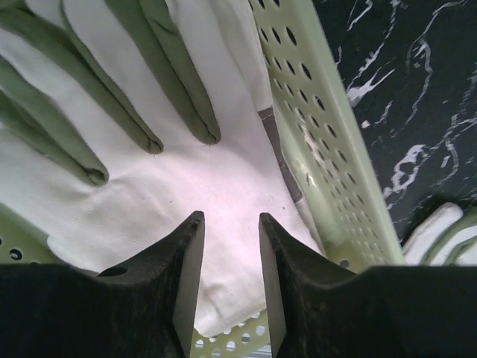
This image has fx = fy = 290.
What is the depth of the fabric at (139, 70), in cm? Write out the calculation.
Actual size ≈ 3.3 cm
Endpoints: (110, 90), (164, 54)
Size in pixels = sqrt((164 - 110)^2 + (90 - 54)^2) = 65 px
Distance = focal length * actual size / size in pixels = 290 * 3.3 / 65 = 14.7 cm
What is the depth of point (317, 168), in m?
0.199
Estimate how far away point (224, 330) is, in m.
0.251
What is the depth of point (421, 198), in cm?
25.8
